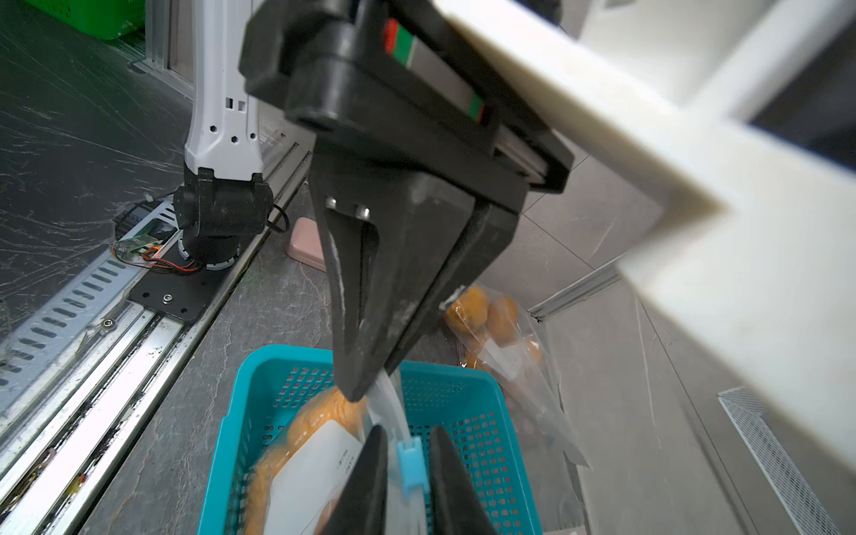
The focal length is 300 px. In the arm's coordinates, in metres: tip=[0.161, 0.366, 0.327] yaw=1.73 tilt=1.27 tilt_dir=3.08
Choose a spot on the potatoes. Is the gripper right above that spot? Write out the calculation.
Potatoes: pixel (320, 412)
Spot straight below the gripper: (414, 438)
Error right in the image ≈ 0.017 m, ignoring height (the point only appears left of the landing spot because of the viewpoint)
Error up in the image ≈ 0.049 m
Image right, in the arm's axes = (cos(yaw), sin(yaw)) = (cos(1.73), sin(1.73)) = (-0.159, 0.987)
Image up, in the arm's axes = (-sin(yaw), cos(yaw)) = (-0.987, -0.159)
Move = error right × image right + error up × image up = 0.017 × (-0.159, 0.987) + 0.049 × (-0.987, -0.159) = (-0.051, 0.009) m
Goal = tip + move = (0.161, 0.366) + (-0.051, 0.009) = (0.110, 0.375) m
Length of the move = √((-0.051)² + 0.009²) = 0.052 m
Lined up (within 0.02 m)? 0.052 ≥ 0.02, so no
